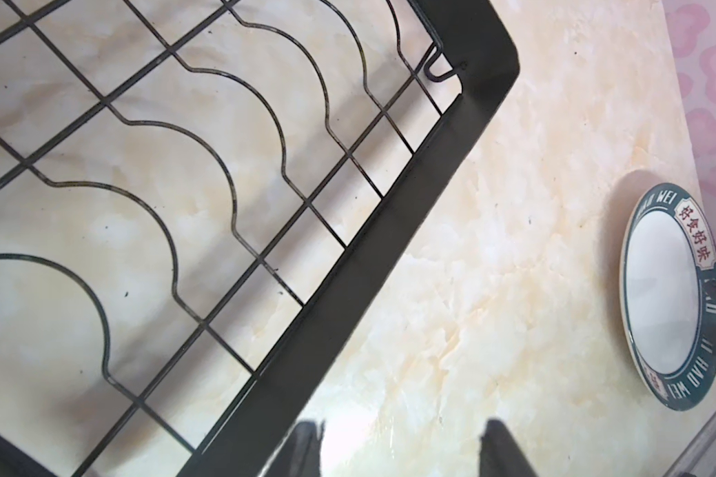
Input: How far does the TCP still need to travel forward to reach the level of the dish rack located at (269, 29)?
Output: Roughly 18.4 centimetres
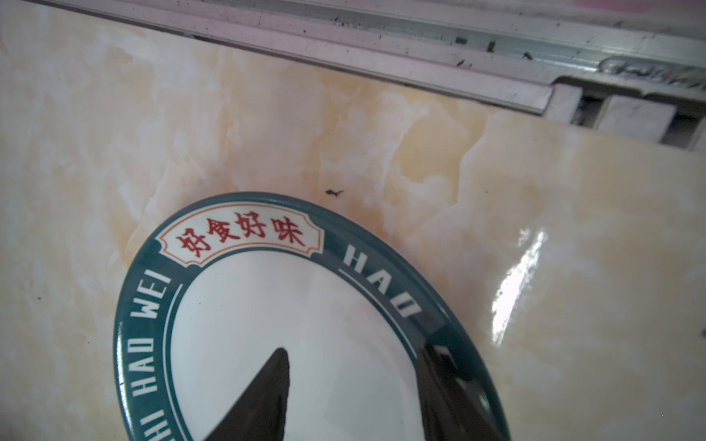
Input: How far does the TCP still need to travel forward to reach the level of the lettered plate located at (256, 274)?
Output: Roughly 4.3 centimetres
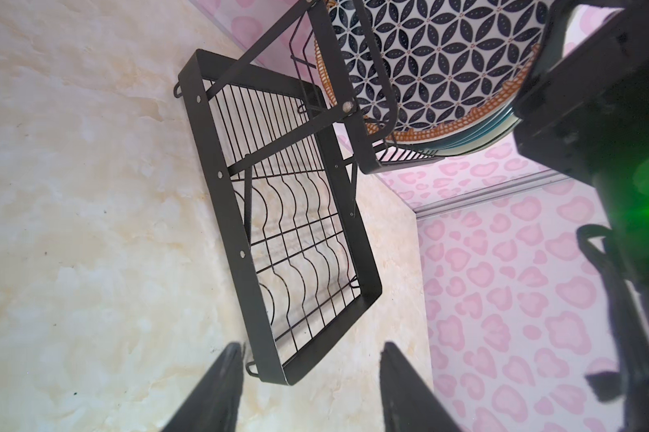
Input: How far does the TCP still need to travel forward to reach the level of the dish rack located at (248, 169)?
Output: Roughly 23.4 centimetres
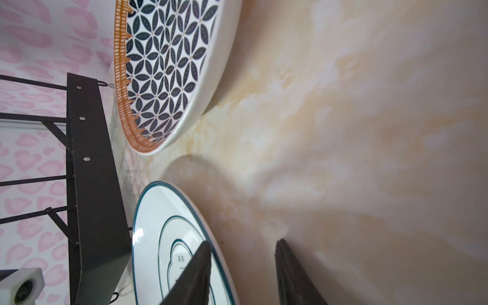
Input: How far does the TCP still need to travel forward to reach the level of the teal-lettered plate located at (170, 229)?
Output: Roughly 6.6 centimetres
